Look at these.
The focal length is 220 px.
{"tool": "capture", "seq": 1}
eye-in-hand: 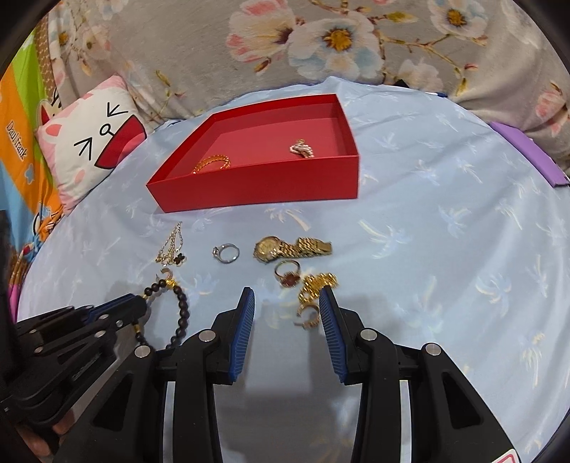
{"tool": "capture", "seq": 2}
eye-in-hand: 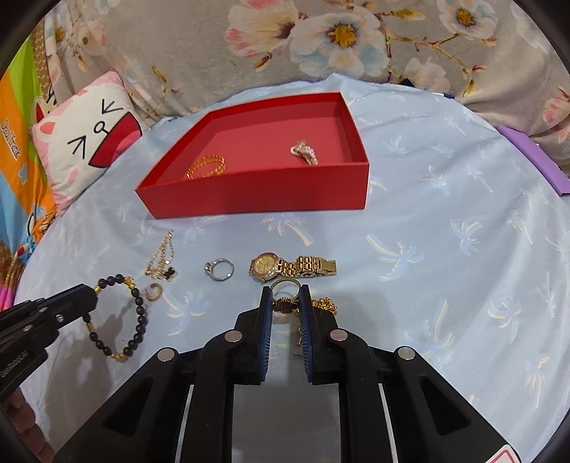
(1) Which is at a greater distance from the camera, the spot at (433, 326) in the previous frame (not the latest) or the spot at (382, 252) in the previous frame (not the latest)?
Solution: The spot at (382, 252) in the previous frame (not the latest).
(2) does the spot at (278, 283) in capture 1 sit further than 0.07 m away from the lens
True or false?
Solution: true
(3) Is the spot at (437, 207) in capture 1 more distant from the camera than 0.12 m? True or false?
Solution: true
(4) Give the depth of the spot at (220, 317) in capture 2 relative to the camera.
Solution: Looks like 0.148 m.
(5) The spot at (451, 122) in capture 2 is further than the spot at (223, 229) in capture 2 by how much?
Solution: Roughly 0.075 m.
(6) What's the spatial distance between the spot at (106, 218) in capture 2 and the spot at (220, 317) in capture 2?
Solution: approx 0.291 m
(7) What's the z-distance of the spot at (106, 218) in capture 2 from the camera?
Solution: Roughly 0.272 m from the viewpoint.
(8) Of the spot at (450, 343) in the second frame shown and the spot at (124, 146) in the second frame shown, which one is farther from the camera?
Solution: The spot at (124, 146) in the second frame shown is the farther one.
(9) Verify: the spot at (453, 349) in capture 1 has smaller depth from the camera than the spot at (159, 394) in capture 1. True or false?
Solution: false
